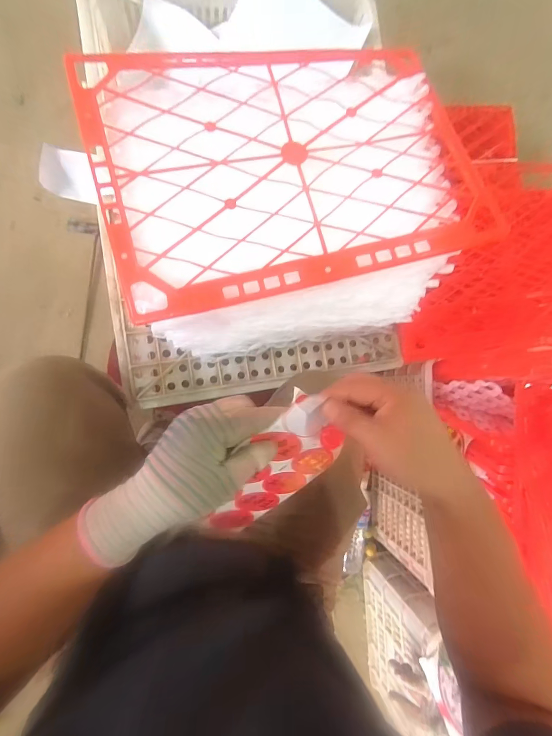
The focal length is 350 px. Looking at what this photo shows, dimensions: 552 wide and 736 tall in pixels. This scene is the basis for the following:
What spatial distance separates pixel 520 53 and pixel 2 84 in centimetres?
164.5

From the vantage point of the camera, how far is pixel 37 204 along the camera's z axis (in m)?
0.852

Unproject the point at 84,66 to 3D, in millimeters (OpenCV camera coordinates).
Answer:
(-198, -311, 365)

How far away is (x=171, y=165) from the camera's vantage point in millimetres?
361

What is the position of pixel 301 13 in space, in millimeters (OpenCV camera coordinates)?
(49, -675, 673)

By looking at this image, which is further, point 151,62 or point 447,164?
point 447,164

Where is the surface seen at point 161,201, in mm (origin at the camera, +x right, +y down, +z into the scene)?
(-115, -167, 354)

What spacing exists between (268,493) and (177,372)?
0.310 meters

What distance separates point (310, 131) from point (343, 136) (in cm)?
3.8

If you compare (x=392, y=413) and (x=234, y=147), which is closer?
(x=392, y=413)

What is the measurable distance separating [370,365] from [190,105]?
18.92 inches

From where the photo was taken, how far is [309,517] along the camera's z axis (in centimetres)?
46.9

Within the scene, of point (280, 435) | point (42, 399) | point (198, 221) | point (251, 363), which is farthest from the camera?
point (251, 363)

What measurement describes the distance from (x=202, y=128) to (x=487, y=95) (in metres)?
1.470

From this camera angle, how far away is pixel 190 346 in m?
0.519

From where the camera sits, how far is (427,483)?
0.839ft

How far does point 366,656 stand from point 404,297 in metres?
0.934

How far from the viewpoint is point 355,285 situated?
0.422 metres

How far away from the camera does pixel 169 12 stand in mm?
658

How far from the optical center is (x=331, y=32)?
67.7cm

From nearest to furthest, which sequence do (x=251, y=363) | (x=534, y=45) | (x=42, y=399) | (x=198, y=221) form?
(x=198, y=221)
(x=42, y=399)
(x=251, y=363)
(x=534, y=45)

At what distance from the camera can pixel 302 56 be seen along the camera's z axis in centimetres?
41.4

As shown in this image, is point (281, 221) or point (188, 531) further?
point (188, 531)
